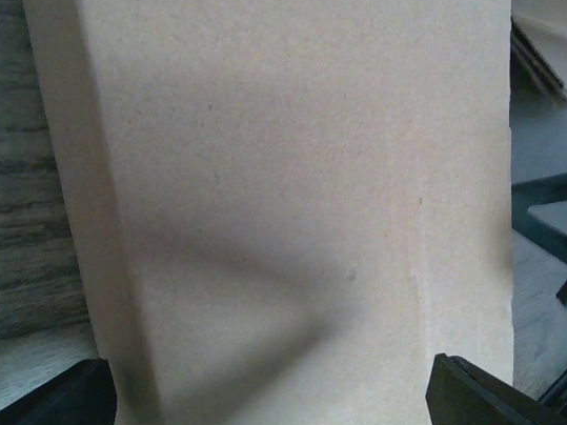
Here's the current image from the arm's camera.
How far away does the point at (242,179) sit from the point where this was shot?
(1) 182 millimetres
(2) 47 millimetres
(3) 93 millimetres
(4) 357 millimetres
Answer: 3
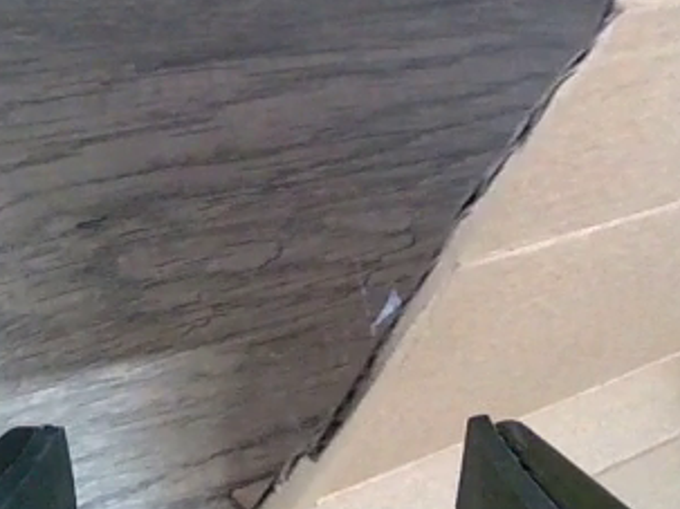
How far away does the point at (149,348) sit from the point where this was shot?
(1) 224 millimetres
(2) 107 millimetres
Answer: 1
